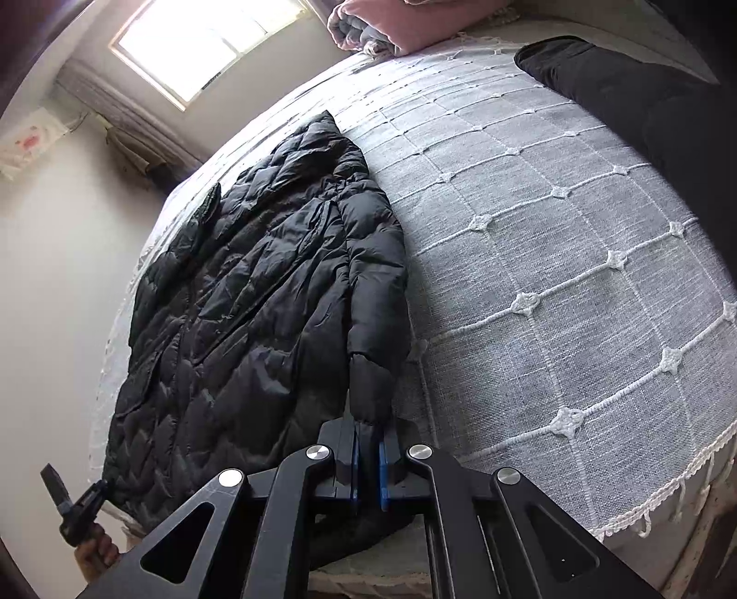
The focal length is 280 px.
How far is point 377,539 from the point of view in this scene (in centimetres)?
11.0

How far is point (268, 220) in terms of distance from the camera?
31.3 centimetres

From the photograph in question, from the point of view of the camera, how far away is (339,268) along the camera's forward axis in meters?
0.174

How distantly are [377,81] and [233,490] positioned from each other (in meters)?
0.764

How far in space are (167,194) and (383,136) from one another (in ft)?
8.766

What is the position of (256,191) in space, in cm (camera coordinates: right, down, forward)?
(-15.7, -18.6, 35.1)

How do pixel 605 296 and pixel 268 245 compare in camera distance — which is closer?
pixel 605 296

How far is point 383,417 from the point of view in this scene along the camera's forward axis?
10.3cm

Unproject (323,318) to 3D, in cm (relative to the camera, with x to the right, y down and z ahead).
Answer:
(-2.4, -0.3, 15.3)

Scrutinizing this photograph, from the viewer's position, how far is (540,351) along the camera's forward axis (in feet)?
0.397

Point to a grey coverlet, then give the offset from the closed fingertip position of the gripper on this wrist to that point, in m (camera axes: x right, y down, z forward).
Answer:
[552, 257], offset (0.103, -0.074, 0.006)

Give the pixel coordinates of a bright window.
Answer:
(202, 41)

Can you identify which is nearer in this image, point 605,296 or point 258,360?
point 605,296

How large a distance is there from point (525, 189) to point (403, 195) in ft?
0.332

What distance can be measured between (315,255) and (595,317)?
17.9 cm

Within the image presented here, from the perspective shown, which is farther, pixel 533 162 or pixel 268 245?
pixel 268 245

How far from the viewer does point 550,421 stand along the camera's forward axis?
0.345ft

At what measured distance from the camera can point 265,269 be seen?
0.226m

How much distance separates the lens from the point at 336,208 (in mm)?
225
